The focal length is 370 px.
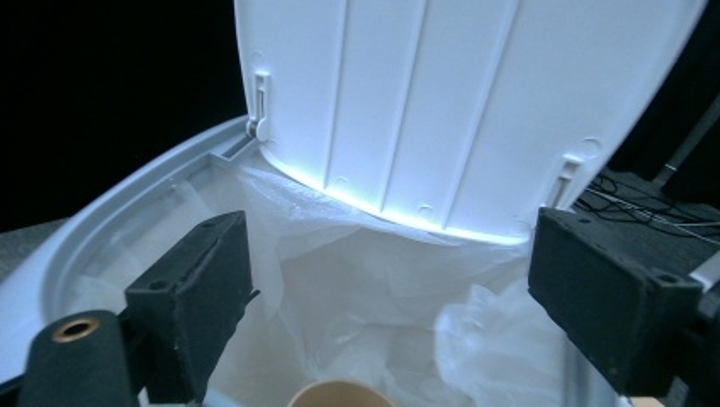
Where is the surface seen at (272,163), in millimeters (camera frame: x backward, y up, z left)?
(-197, 22, 46)

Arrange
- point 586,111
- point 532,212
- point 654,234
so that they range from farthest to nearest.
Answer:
point 654,234
point 532,212
point 586,111

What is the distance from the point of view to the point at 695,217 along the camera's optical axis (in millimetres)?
1625

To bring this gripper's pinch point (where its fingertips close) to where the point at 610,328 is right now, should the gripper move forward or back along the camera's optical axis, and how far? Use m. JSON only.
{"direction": "back", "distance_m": 0.041}

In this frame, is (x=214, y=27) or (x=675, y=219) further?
(x=675, y=219)

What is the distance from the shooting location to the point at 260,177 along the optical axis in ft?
0.623

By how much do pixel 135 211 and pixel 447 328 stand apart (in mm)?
150

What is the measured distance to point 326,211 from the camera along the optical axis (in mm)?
190

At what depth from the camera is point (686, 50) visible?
1.536m

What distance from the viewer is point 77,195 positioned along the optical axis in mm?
1206

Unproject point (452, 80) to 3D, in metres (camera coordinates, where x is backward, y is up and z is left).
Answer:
(-0.149, 0.050, -0.038)

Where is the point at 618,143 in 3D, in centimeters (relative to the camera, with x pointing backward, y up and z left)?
(-13.7, 2.3, -9.8)

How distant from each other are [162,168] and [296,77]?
7.3cm

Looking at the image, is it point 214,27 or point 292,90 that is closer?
point 292,90

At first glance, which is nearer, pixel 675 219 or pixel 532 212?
pixel 532 212

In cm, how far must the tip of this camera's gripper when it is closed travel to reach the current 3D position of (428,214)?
7.2

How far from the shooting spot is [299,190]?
0.193 m

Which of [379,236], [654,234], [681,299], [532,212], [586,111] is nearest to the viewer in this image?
[681,299]

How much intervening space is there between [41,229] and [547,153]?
1.566m

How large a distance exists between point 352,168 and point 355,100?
3.3 cm

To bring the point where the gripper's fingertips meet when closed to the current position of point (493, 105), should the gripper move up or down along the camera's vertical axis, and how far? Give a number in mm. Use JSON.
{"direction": "up", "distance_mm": 48}

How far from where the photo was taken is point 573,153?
144 millimetres

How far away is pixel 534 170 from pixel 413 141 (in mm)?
52

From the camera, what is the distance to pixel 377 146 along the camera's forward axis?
6.83 inches

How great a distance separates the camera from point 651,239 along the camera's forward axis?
1510 millimetres

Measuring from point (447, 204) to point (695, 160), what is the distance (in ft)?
6.643

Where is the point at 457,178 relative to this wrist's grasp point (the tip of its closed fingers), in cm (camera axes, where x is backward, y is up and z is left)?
(-5.4, 2.0, -3.6)
